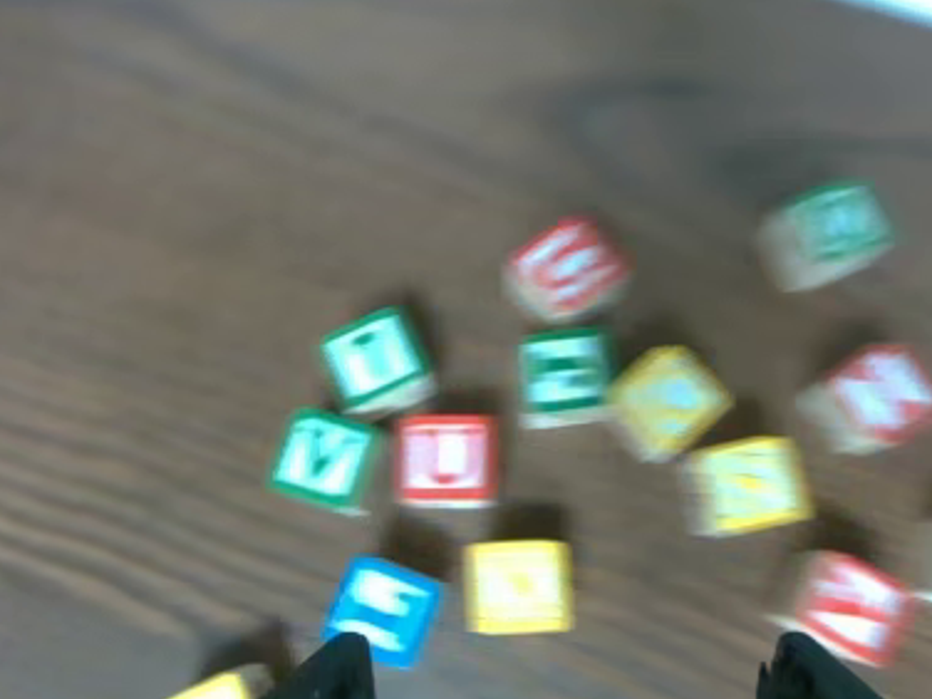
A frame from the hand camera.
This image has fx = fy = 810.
**If a robot asked for the leftmost of the pale-yellow-topped cube at pixel (516, 571) and the pale yellow cube at pixel (747, 472) picked the pale-yellow-topped cube at pixel (516, 571), did it make a mistake?**
no

**To slide the pale-yellow-topped cube at pixel (516, 571) away from the pale yellow cube at pixel (747, 472), which way should I push it, left or right, from the camera's view?**
left

